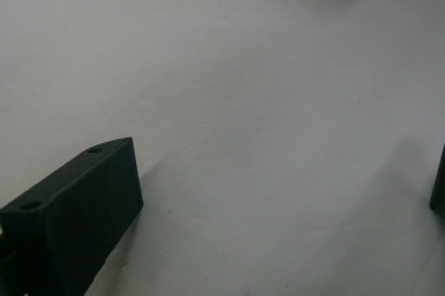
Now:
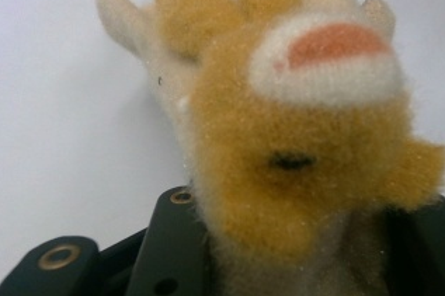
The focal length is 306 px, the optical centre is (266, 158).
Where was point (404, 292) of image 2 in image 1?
out of view
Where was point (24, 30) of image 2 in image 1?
out of view
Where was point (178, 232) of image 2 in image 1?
out of view
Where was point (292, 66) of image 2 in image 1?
out of view
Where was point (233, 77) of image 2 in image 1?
out of view
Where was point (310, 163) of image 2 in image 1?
out of view
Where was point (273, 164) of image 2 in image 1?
out of view
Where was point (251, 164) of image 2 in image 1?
out of view
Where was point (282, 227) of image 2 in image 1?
out of view
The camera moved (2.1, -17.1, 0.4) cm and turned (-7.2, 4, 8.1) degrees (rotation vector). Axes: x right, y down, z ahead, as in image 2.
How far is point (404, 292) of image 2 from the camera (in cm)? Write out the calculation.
Match in image 1: out of view, so can't triangulate
Estimated depth ≈ 6.8 cm
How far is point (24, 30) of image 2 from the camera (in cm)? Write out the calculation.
Match in image 1: out of view, so can't triangulate
Estimated depth ≈ 16.4 cm
